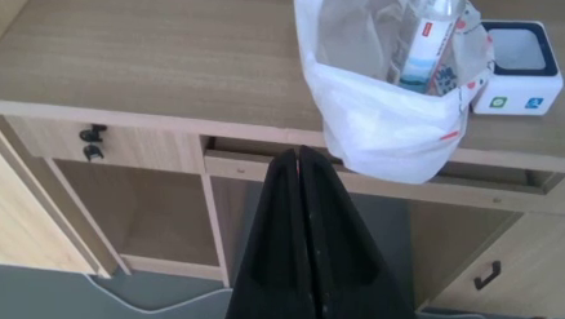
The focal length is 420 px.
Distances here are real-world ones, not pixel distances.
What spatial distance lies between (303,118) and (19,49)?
1.350ft

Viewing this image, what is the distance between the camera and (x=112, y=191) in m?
0.932

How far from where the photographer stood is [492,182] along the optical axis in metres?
0.636

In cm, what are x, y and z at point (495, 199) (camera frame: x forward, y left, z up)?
(64.2, -31.2, -6.0)

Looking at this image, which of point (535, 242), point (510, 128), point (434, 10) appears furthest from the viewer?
point (535, 242)

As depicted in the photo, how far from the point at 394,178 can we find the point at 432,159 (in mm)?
48

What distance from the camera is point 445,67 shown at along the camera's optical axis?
0.554 m

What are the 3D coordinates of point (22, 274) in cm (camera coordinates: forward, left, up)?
(111.6, 72.6, -32.0)

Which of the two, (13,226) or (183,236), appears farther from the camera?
(183,236)

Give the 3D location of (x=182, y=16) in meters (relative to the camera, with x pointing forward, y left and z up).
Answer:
(0.648, 0.154, 0.219)

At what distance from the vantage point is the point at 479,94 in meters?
0.541

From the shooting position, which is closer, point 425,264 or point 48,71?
point 48,71

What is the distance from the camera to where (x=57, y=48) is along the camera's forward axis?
1.916ft

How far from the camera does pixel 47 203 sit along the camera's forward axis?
752mm

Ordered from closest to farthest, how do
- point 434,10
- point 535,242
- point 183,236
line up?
point 434,10, point 535,242, point 183,236

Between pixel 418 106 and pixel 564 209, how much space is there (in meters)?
0.369

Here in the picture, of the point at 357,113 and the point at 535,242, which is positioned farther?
the point at 535,242

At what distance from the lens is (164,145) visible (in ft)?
1.935

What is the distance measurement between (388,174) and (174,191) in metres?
0.748

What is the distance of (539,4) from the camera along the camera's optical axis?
0.719 meters

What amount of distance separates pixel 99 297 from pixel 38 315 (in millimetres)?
162

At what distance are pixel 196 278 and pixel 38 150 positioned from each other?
2.067 ft

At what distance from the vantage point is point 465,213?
2.922 feet
